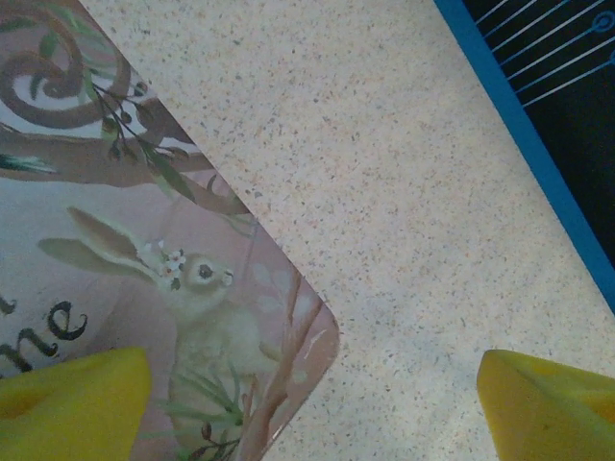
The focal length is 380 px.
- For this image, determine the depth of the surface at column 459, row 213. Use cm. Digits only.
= 32.8
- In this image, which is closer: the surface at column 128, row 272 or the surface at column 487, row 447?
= surface at column 128, row 272
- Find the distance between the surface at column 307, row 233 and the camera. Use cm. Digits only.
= 24.8
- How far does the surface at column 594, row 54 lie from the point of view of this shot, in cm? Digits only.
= 37.3
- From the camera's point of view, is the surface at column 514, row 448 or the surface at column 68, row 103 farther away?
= surface at column 68, row 103
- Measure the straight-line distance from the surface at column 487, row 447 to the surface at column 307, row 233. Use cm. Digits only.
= 21.8
